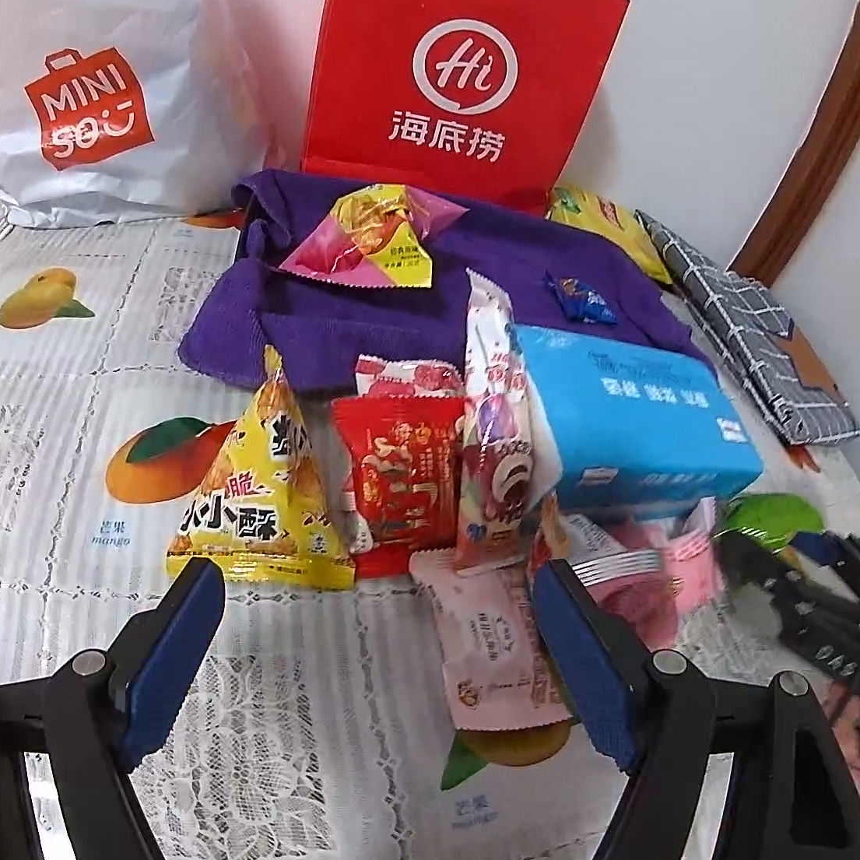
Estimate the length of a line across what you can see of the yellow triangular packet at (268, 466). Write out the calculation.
Real size ~ 8.3 cm
Edge pixels: (259, 580), (277, 354)
Apparent size = sqrt((277 - 259)**2 + (580 - 354)**2) = 227 px
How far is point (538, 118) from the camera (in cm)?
31.9
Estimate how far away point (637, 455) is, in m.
0.18
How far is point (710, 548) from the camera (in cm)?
19.4
